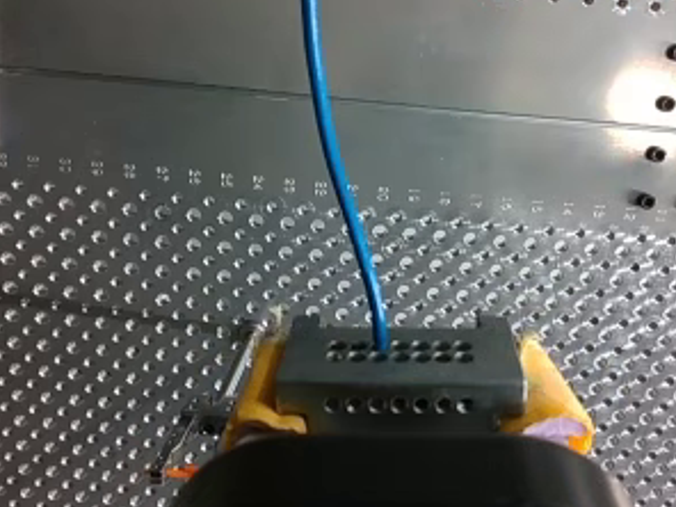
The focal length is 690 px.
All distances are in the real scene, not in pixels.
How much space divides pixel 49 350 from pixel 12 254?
0.229ft

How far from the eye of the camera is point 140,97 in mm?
432

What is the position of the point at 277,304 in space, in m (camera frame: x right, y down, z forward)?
(-0.041, 0.035, 0.466)

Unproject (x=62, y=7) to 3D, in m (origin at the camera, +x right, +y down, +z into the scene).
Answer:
(-0.160, -0.143, 0.419)

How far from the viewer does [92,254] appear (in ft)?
1.521

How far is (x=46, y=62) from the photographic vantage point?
0.429 m

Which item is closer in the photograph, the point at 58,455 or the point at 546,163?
the point at 546,163

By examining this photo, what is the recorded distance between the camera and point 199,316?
471mm

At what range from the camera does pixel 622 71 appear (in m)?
0.408

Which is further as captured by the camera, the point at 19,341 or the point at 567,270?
the point at 19,341

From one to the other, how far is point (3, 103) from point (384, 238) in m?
0.247

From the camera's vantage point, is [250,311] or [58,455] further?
[58,455]

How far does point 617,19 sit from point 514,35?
6.1 cm

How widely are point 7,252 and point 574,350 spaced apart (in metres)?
0.382

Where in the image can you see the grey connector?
[398, 375]

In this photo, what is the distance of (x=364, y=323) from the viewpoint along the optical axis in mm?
465

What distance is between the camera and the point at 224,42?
41.8cm

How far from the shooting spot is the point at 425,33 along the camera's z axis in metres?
0.409
